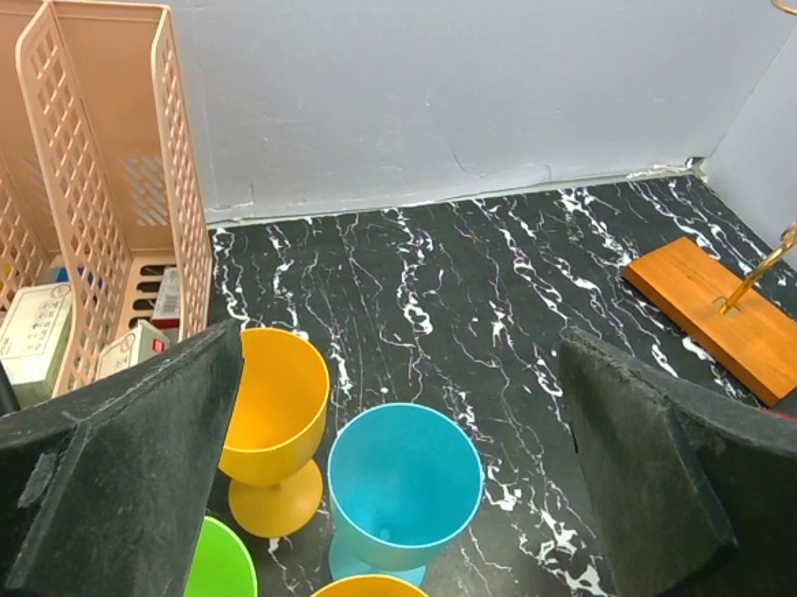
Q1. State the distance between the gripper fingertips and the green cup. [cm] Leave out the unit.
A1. 20.3

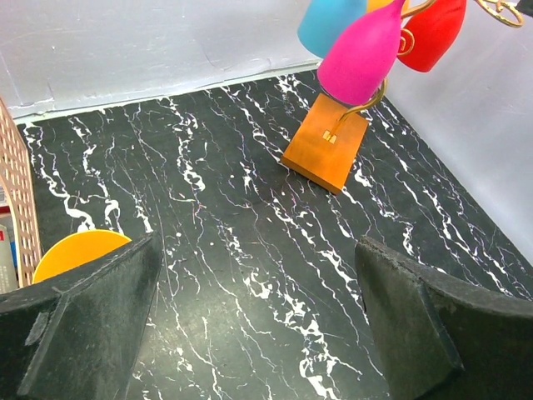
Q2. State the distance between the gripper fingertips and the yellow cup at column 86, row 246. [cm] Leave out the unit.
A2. 19.9

